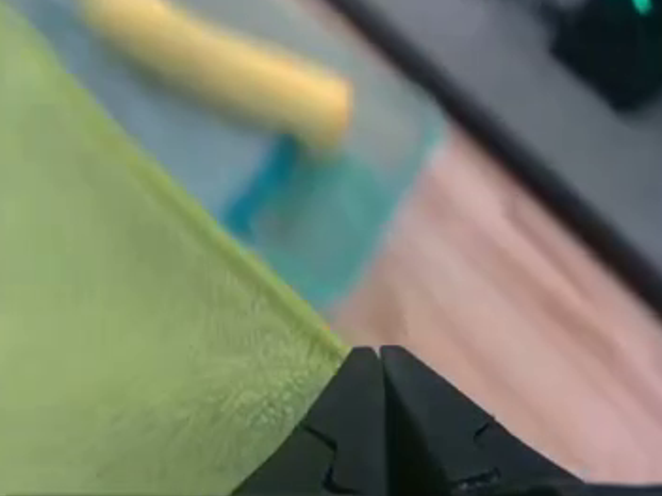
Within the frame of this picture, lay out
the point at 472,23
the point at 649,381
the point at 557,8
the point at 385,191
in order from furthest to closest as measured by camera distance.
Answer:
the point at 557,8 > the point at 472,23 > the point at 649,381 > the point at 385,191

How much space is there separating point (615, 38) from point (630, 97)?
0.249m

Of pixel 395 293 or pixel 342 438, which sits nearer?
pixel 342 438

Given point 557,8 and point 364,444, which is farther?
point 557,8

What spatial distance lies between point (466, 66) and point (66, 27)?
223.5 centimetres

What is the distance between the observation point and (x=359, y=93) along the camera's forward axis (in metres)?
0.401

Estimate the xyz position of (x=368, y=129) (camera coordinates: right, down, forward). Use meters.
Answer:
(0.023, -0.072, 0.380)

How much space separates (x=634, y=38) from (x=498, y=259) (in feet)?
8.335

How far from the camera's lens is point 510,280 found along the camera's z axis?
443 millimetres

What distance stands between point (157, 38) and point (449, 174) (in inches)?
9.82

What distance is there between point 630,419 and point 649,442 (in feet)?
0.058

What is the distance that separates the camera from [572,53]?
271.1cm

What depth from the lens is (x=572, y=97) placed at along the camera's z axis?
2.594m

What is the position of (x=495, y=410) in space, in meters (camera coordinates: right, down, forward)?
(0.098, 0.097, 0.369)

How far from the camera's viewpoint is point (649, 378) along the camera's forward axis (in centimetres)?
44.1

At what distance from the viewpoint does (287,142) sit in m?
0.345

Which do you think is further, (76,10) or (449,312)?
(449,312)

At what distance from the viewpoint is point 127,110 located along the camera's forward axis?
33.4cm

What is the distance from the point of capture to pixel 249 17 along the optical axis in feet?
1.362

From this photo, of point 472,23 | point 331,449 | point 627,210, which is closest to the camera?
point 331,449

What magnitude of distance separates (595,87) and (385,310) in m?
2.666

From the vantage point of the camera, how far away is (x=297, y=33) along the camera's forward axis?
1.373ft

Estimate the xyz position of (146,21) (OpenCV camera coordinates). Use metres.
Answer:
(-0.099, -0.120, 0.327)
